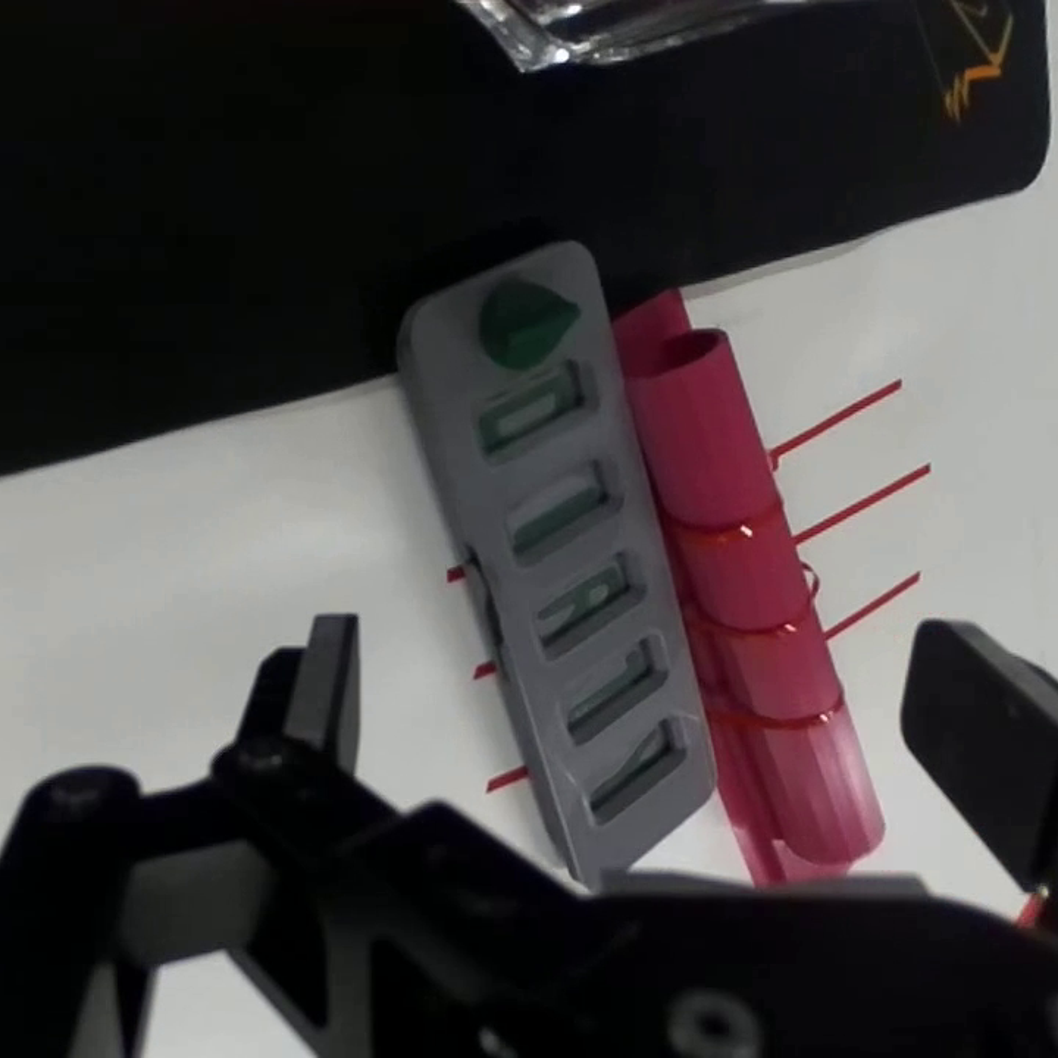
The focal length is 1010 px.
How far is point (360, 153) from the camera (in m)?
0.197
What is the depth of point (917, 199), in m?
0.292
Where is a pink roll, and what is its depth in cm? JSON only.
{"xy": [747, 589], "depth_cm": 24.1}
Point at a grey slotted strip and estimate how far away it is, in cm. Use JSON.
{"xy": [587, 557], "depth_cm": 22.8}
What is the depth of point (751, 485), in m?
0.233
